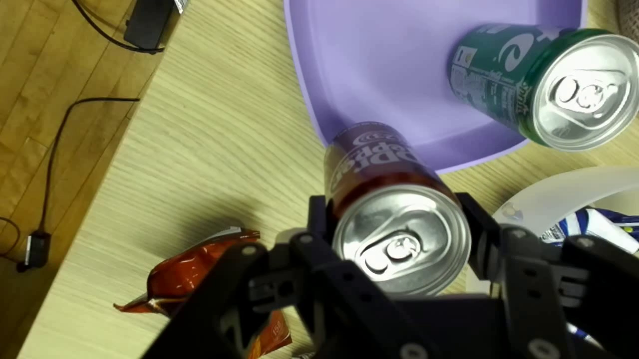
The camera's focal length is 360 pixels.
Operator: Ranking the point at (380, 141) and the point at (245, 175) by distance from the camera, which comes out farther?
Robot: the point at (245, 175)
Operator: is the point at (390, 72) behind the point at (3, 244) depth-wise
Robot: no
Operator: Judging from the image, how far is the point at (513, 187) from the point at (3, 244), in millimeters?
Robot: 1393 mm
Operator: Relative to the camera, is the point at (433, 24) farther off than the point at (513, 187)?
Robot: no
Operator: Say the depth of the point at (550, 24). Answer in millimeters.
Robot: 249 mm
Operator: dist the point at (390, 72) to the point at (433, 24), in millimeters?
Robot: 43 mm
